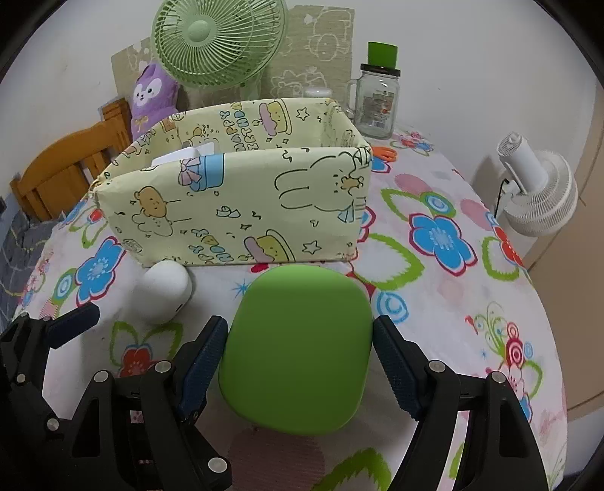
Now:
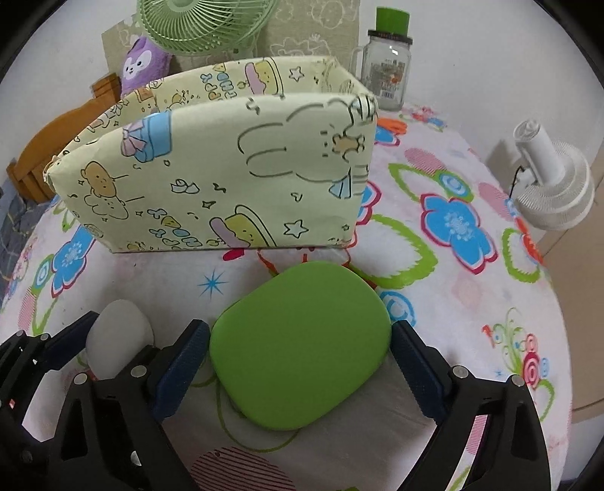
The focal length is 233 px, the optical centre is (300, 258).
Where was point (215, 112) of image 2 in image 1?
[260, 159]
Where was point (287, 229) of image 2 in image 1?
[305, 248]
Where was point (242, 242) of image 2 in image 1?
[268, 257]
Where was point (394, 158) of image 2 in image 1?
[385, 185]
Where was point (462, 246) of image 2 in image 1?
[445, 255]
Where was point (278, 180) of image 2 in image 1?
[302, 209]
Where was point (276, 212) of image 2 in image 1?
[297, 235]
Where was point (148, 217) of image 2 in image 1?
[191, 235]
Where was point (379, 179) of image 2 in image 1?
[374, 204]
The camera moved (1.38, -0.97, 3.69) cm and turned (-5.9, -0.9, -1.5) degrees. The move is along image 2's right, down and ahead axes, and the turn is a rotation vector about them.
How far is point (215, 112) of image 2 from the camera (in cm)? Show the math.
Match in image 1: (260, 159)
Lens distortion: too large to triangulate
Estimated depth ≈ 7.0 cm
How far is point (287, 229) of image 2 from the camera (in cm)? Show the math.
Match in image 1: (305, 248)
Lens distortion: small
With the camera's turn undone = (305, 248) rotated by (5.9, 0.9, 1.5) degrees = (309, 224)
Shift in x = 309 - 287 = 22 px
Pixels from centre = 309 - 300 = 9 px
Depth = (focal length · move right - pixels from centre · move ahead) / shift = (233 · 1.38 - 9 · 3.69) / 22 = (321.54 - 33.21) / 22 = 288.33 / 22 = 13.1 cm
